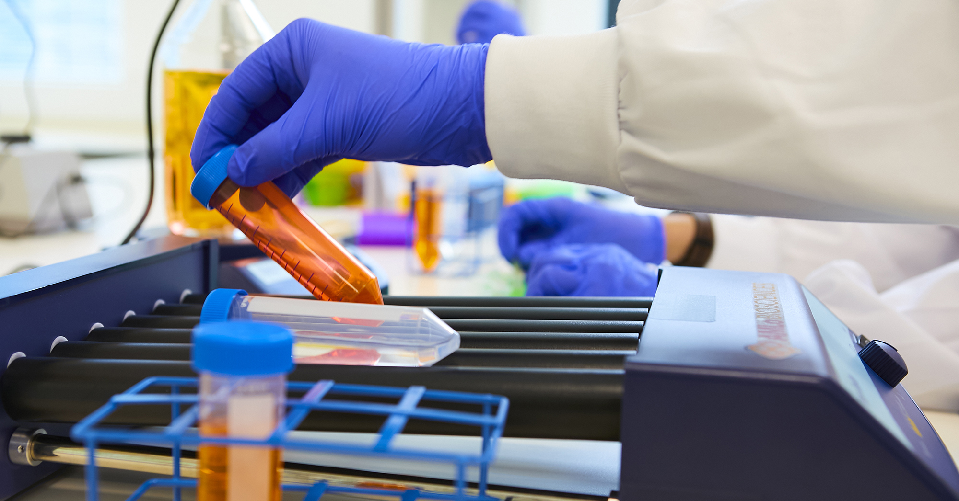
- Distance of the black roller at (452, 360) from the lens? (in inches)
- 15.4in
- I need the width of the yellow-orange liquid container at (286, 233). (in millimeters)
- 29mm
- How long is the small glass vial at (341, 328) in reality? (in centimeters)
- 11.6cm
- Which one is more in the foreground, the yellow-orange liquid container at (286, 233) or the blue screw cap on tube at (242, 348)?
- The blue screw cap on tube
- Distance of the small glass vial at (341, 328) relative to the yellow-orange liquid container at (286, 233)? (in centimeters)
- 8.3cm
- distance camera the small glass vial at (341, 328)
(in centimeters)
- 41.3cm
